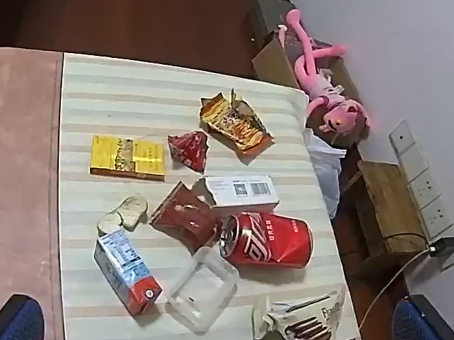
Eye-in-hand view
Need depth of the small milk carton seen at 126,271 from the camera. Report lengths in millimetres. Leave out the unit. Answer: 431
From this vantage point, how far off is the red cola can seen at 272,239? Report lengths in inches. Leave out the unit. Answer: 20.7
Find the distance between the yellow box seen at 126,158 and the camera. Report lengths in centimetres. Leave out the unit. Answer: 55.7
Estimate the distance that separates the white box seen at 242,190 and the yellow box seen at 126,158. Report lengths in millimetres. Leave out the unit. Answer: 161
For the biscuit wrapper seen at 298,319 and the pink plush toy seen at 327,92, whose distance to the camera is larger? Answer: pink plush toy
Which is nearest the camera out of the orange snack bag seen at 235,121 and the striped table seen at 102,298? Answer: striped table
